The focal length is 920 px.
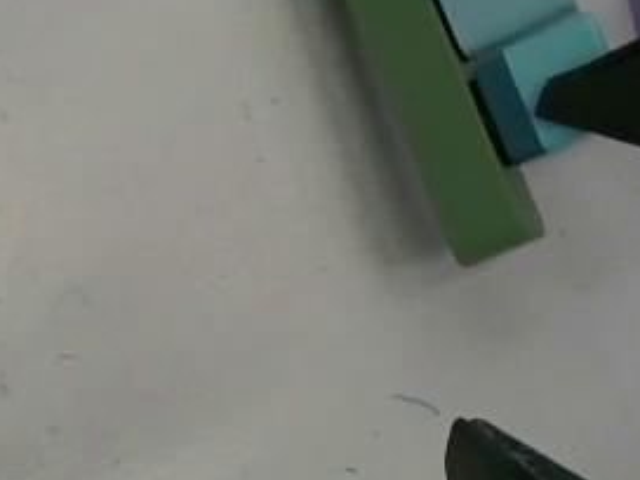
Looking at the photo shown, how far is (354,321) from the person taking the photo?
1.179ft

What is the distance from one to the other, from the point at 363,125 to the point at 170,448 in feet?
0.535

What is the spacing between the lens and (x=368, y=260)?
0.372 m

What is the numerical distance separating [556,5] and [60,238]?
18.8cm

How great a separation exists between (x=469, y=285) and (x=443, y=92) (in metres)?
0.100

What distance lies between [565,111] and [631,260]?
19.0 centimetres

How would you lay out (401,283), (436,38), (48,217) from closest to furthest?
(48,217) → (436,38) → (401,283)

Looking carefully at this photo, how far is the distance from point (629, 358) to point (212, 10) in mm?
268

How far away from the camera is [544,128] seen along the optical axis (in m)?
0.331

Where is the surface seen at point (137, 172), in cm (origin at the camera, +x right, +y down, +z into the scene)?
(-6.3, -2.3, 31.4)

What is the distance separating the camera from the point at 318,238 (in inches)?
14.12

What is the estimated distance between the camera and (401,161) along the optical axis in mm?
398

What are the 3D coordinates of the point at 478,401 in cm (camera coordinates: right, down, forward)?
(6.6, 6.8, 39.2)

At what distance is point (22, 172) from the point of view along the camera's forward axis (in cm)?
28.7

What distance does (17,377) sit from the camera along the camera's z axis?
26.9cm

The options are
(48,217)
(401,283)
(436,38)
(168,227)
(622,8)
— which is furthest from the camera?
(622,8)

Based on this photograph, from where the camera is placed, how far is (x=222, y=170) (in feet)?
1.106

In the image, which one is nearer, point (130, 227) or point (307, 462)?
point (130, 227)

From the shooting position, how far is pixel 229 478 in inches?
12.07

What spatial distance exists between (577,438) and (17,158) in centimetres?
28.2

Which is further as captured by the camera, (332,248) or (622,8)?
(622,8)

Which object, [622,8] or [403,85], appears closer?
[403,85]

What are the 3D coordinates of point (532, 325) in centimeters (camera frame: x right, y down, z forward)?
(9.6, 3.9, 42.7)
